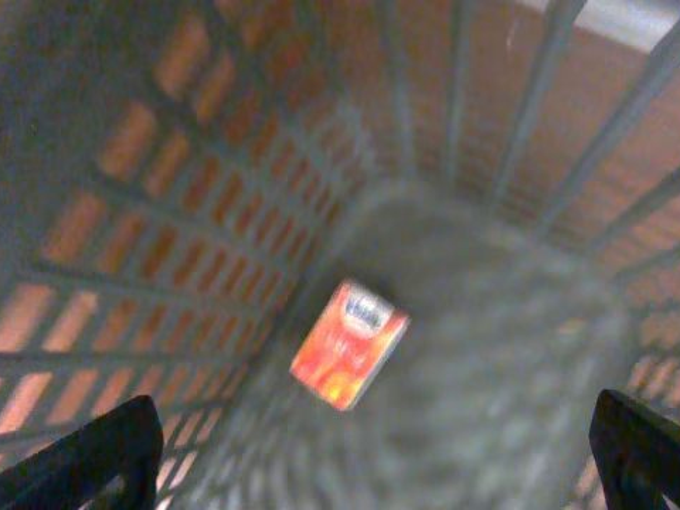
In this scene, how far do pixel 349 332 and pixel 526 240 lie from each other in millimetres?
142

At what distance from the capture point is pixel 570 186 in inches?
9.11

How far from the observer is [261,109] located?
0.22 m

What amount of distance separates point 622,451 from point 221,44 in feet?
0.60

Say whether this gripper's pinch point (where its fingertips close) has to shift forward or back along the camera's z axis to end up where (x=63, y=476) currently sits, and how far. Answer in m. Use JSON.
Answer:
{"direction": "back", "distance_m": 0.023}

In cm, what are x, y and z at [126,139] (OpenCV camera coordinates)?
(-7.6, -4.1, 17.1)

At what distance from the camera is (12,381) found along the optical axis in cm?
17.9

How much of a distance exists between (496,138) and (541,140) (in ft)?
0.09

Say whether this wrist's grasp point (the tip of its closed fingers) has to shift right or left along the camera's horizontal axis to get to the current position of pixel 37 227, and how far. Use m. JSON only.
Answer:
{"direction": "left", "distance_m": 0.107}

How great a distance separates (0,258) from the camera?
155 mm

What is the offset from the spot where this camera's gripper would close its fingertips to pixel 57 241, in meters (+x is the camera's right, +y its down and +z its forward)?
(-0.105, -0.039, 0.073)

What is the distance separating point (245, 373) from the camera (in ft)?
1.11

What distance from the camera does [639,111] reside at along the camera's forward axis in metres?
0.15

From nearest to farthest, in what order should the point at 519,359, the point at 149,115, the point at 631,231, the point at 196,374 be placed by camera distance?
the point at 149,115, the point at 631,231, the point at 196,374, the point at 519,359

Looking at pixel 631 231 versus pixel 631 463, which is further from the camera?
pixel 631 231

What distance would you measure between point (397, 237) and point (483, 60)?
178mm

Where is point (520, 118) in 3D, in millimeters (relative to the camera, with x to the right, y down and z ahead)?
(82, -62, 202)

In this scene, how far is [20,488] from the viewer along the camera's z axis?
0.07 m

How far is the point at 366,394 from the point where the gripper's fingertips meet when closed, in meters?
0.25

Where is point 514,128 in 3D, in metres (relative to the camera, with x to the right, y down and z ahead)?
(0.083, -0.060, 0.212)

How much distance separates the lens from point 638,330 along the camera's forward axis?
0.929 ft

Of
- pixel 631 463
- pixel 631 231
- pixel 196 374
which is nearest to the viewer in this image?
pixel 631 463

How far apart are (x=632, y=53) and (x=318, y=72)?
0.459 ft

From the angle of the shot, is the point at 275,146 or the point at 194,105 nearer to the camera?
the point at 194,105

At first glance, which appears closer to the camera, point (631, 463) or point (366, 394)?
point (631, 463)

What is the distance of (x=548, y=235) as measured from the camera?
302 millimetres

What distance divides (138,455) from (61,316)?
116 mm
